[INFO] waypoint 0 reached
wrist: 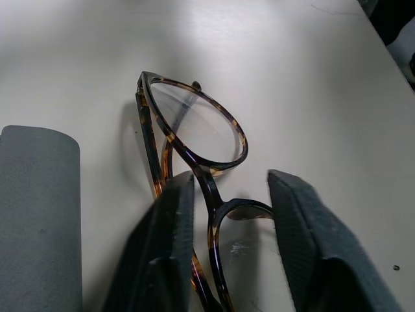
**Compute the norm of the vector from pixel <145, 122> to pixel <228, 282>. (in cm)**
Roughly 8.0 centimetres.

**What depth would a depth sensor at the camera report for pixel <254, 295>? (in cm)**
Roughly 9.4 centimetres.

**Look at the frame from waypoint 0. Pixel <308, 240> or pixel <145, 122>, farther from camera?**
Pixel <145, 122>.

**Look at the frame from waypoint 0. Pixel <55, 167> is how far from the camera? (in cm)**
Roughly 9.3 centimetres.

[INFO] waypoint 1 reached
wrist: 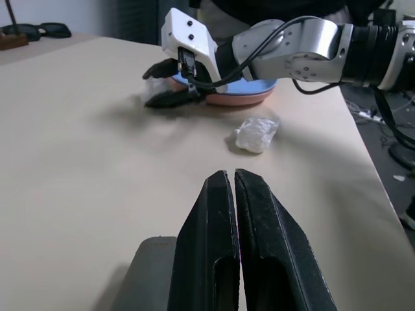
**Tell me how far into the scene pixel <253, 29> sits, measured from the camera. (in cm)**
Roughly 30.4 centimetres.

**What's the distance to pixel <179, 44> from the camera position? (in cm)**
Roughly 27.2 centimetres.

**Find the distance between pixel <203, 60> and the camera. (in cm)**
Roughly 29.3 centimetres.

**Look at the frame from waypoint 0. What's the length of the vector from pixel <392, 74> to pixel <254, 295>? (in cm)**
Roughly 16.0 centimetres.

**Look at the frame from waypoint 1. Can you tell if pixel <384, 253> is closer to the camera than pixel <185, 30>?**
Yes.

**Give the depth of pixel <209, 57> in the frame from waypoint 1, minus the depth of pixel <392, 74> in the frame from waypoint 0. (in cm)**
12.7 centimetres.

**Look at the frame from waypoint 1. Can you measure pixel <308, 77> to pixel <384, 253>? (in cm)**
Roughly 20.0 centimetres.

